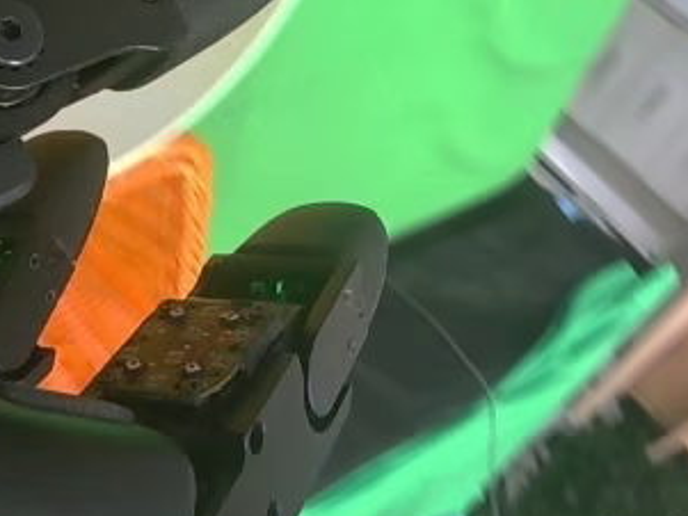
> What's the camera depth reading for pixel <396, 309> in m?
Approx. 1.18 m
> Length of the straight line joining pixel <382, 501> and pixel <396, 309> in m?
Approx. 0.26 m
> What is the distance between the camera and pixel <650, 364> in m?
Approx. 2.49 m
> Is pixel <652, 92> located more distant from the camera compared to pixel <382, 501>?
Yes
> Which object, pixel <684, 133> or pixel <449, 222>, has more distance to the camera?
Pixel <684, 133>
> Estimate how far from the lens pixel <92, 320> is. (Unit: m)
Approx. 0.48 m
